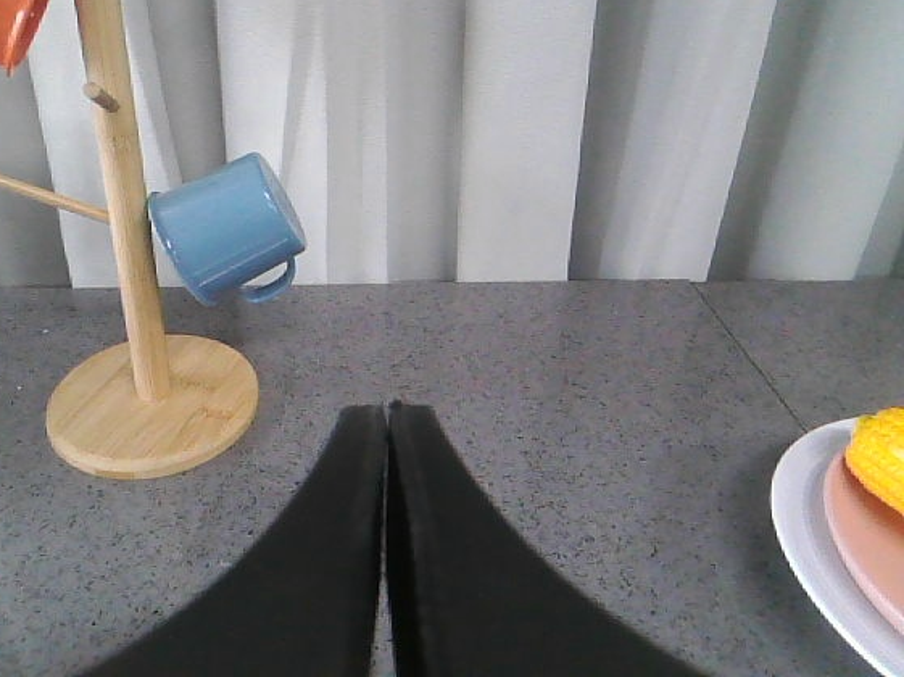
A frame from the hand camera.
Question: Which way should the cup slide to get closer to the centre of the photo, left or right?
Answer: right

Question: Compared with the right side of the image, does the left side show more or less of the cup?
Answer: more

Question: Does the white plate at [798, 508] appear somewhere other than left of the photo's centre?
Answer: yes

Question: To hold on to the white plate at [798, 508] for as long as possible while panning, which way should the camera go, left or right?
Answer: right

